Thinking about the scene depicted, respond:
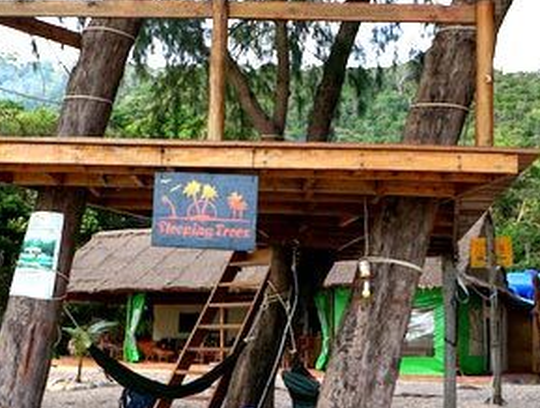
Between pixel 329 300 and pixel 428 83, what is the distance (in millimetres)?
10967

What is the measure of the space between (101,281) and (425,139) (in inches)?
531

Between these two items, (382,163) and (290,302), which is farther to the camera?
(290,302)

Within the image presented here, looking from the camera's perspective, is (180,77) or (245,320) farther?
(180,77)

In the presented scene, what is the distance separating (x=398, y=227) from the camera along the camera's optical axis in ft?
18.0

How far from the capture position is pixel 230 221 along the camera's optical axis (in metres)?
4.77

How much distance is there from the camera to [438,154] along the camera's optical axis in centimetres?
461

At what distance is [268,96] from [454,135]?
10.1 feet

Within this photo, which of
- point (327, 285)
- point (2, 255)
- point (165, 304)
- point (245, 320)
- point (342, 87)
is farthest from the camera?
point (2, 255)

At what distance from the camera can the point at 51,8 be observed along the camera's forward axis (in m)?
5.18

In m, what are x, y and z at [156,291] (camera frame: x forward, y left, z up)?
(17.69, 1.99, -1.52)

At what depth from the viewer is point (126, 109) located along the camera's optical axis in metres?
18.2

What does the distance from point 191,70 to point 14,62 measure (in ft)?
5.33

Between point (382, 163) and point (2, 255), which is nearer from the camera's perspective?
point (382, 163)

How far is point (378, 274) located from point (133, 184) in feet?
4.57

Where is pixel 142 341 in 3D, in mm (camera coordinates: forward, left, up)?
(18933, 2375, -2566)

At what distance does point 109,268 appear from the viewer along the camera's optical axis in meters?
18.8

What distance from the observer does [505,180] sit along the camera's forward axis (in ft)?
16.2

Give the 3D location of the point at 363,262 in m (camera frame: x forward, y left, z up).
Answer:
(5.30, -0.48, -0.31)

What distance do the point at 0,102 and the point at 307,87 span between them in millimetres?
20247

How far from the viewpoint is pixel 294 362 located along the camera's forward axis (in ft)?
22.7

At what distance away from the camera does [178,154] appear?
15.6ft

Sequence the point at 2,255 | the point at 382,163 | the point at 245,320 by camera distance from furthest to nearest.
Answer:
the point at 2,255 > the point at 245,320 > the point at 382,163
